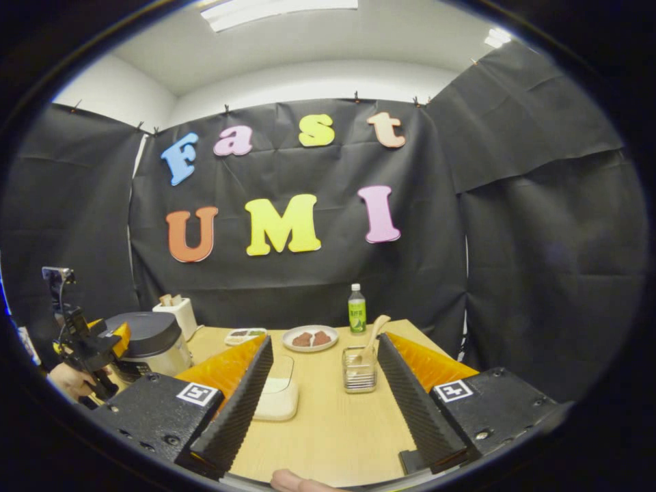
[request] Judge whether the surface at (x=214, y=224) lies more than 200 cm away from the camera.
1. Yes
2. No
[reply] 2. No
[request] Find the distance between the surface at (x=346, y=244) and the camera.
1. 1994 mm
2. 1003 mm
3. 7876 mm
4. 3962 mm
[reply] 2. 1003 mm
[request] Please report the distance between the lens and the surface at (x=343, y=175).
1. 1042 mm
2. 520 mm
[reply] 1. 1042 mm
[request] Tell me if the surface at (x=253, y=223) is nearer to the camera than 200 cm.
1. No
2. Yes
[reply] 2. Yes
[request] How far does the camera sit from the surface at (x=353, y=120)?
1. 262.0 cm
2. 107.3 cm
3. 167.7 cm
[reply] 2. 107.3 cm
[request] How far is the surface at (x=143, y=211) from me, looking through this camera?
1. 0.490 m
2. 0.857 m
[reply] 2. 0.857 m
